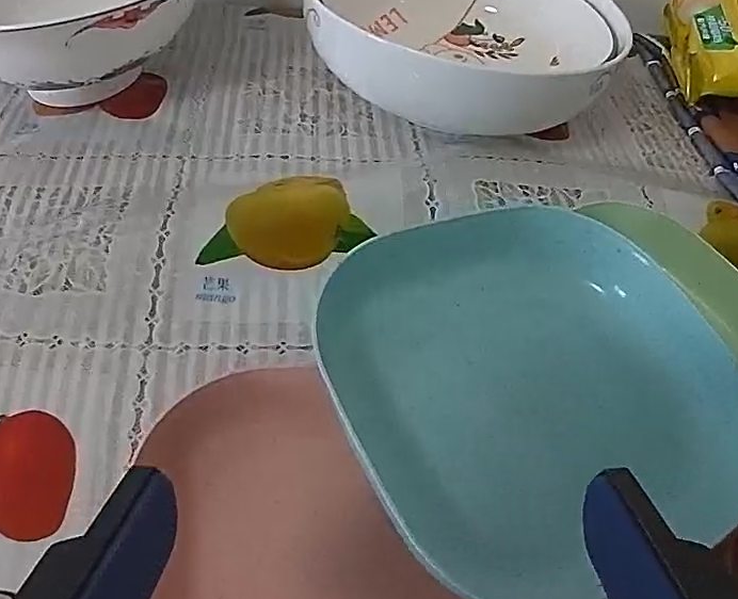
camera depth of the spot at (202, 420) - 21.2 centimeters
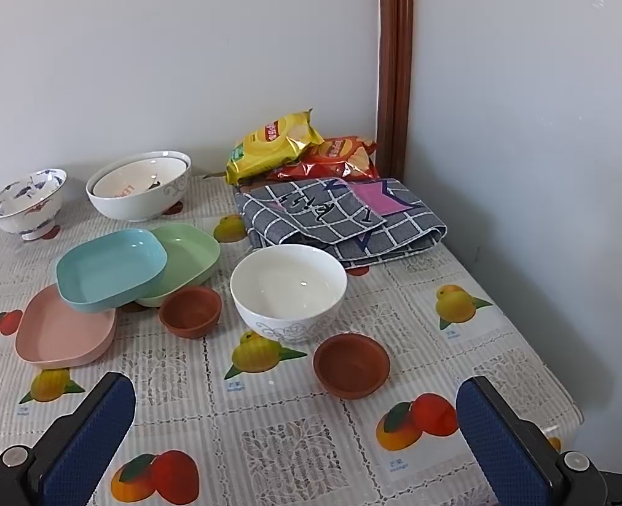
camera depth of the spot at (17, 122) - 56.2 centimeters
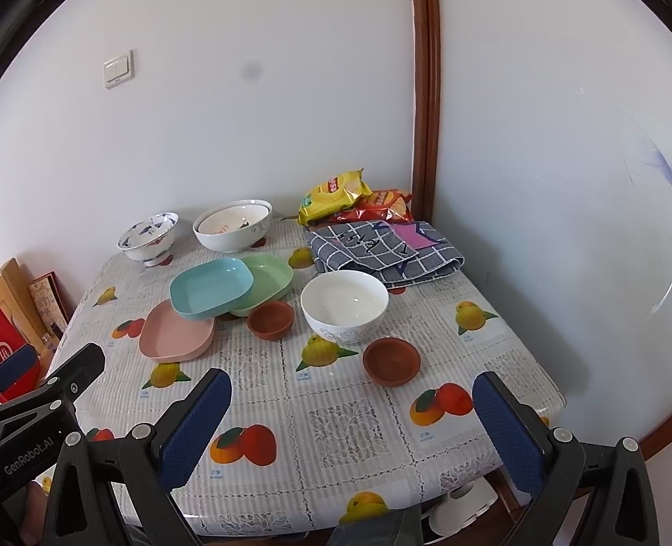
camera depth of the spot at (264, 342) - 40.7 centimeters
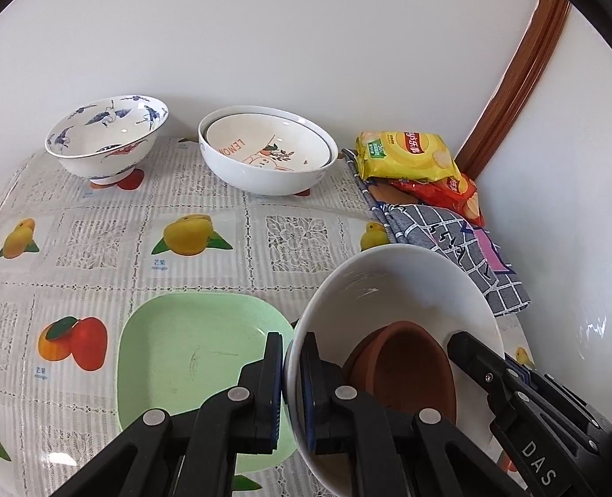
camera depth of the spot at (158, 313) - 19.4 centimeters
